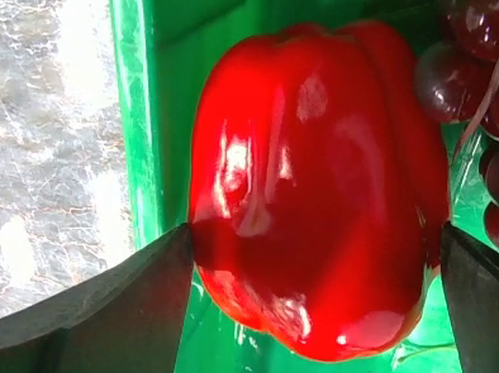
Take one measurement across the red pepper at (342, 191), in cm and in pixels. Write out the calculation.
Actual size ≈ 7.1 cm
Edge pixels: (190, 191), (446, 191)
Size in pixels = 446 − 190 = 256 px
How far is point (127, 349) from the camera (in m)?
0.10
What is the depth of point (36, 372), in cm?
6.7
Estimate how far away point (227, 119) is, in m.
0.13
